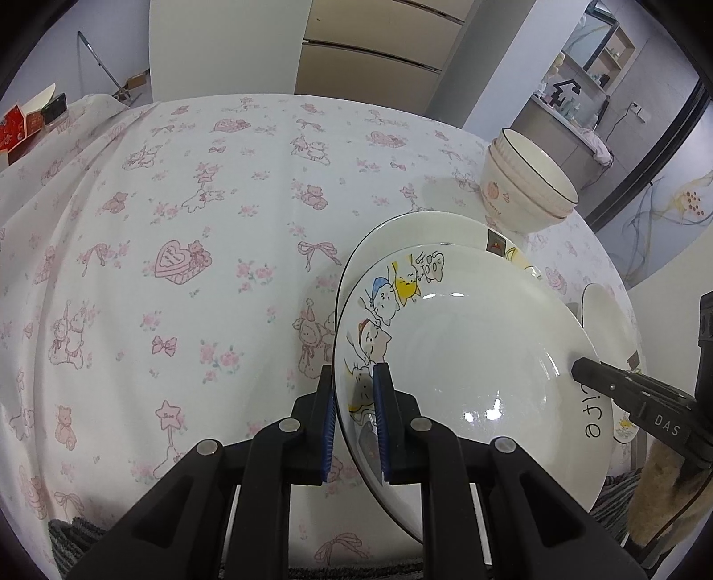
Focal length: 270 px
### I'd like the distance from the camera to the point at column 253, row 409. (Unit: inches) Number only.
5.4

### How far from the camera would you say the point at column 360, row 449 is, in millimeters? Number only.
94

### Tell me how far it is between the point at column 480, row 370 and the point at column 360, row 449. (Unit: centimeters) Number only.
11.2

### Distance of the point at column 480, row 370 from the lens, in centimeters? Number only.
16.9

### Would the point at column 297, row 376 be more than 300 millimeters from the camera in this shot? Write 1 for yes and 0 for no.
0

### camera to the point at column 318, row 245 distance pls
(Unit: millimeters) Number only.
199

